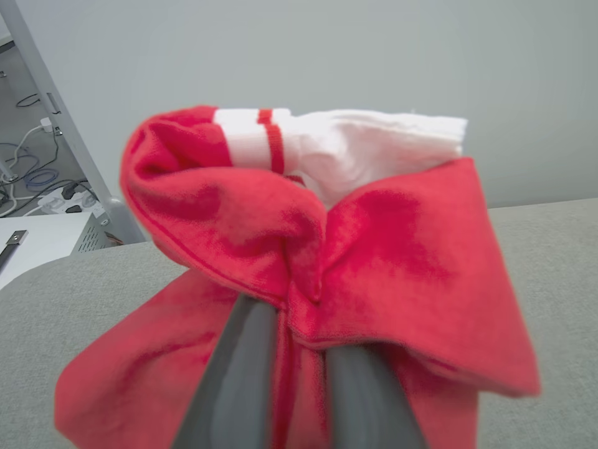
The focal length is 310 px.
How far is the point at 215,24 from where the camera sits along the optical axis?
1.242ft

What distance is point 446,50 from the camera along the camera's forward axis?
1.393 feet

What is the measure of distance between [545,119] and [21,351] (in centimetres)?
77.8

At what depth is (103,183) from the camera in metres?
0.551

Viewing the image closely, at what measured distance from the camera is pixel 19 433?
0.214 meters

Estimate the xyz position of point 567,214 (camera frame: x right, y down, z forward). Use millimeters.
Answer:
(367, -13, 419)

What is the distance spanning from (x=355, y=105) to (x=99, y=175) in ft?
1.540

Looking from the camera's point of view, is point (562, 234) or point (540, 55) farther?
point (540, 55)

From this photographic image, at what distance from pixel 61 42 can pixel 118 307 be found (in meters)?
0.365

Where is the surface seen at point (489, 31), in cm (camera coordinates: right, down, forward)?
(26.2, -26.5, 41.0)

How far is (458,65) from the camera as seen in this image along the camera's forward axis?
17.38 inches

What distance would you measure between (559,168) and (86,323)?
2.650 feet

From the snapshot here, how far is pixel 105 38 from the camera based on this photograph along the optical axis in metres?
0.378

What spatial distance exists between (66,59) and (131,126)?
0.393 ft

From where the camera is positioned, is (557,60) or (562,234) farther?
(557,60)

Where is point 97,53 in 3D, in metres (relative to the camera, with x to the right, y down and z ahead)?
(-0.276, -0.234, 0.390)

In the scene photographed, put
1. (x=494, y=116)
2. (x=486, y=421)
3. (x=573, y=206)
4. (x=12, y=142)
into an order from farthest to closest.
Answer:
(x=12, y=142), (x=494, y=116), (x=573, y=206), (x=486, y=421)

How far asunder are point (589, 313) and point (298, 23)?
17.98 inches

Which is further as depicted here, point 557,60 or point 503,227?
point 557,60

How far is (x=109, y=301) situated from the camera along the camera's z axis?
29.6cm

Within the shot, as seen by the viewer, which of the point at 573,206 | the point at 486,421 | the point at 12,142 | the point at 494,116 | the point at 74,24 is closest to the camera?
the point at 486,421

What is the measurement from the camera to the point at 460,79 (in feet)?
1.499

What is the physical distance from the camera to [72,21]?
1.177ft
